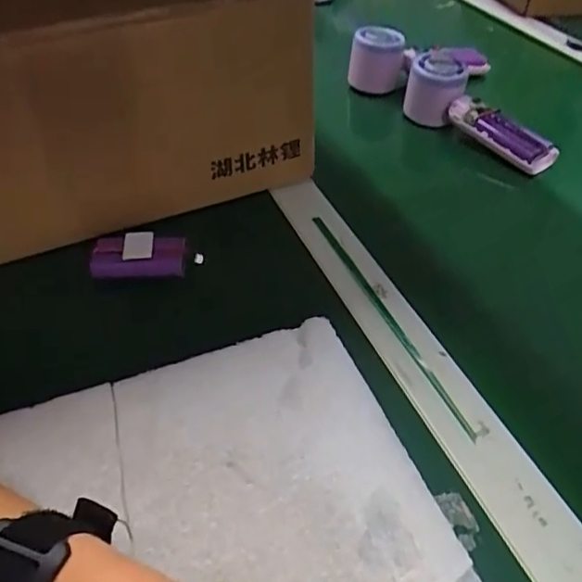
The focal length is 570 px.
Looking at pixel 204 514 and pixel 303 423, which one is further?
pixel 303 423

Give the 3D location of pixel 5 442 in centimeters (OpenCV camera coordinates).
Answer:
(-15.4, 8.2, 31.0)

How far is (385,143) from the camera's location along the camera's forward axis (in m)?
0.692

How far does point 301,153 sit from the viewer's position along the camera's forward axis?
0.493 metres

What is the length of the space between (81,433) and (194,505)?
7.9 centimetres

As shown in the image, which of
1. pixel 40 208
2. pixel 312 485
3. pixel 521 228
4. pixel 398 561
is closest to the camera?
pixel 398 561

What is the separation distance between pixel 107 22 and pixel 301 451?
299 millimetres

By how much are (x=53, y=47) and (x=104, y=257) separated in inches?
5.50

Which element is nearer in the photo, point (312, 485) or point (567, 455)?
point (312, 485)

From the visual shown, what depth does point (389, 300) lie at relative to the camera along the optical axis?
411 millimetres

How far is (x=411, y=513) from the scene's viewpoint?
0.941 feet

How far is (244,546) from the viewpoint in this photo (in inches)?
10.84

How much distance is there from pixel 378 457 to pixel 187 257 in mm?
197

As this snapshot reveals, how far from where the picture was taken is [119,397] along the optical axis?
337 mm

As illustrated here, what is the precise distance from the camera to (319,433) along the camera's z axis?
320 mm

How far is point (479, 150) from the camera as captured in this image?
60.2 cm

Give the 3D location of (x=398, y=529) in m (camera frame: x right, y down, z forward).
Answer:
(0.053, 0.117, 0.281)

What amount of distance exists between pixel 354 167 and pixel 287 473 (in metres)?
0.495

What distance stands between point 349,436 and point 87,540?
14.5 centimetres

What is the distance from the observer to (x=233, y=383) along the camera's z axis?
1.117 feet

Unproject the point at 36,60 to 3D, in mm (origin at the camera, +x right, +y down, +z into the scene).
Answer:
(-151, -137, 341)

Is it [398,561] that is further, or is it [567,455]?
[567,455]

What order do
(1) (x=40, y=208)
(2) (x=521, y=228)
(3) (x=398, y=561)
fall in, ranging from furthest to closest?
(2) (x=521, y=228) → (1) (x=40, y=208) → (3) (x=398, y=561)
